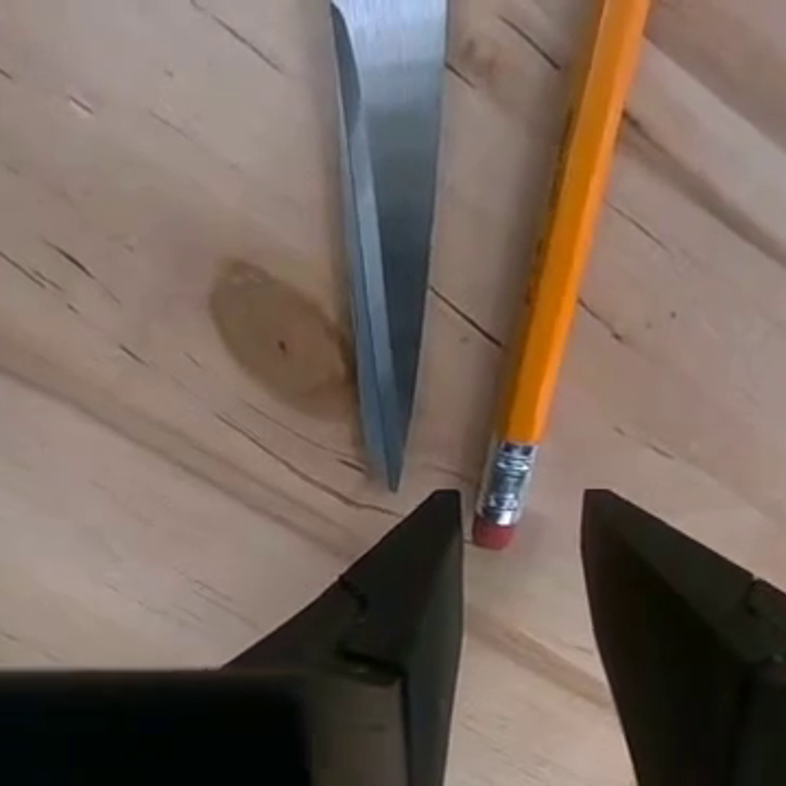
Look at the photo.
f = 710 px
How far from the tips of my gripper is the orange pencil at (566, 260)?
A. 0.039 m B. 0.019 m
A
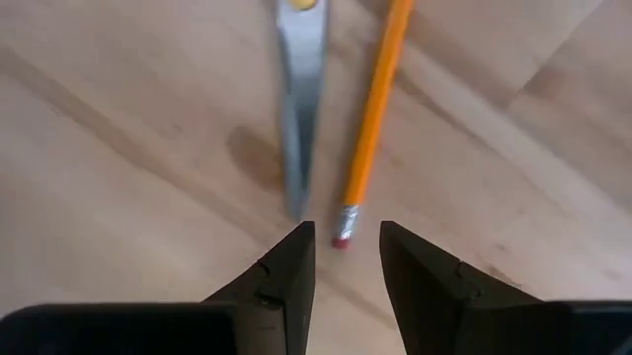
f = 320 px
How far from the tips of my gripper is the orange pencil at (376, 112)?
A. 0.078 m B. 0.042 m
B
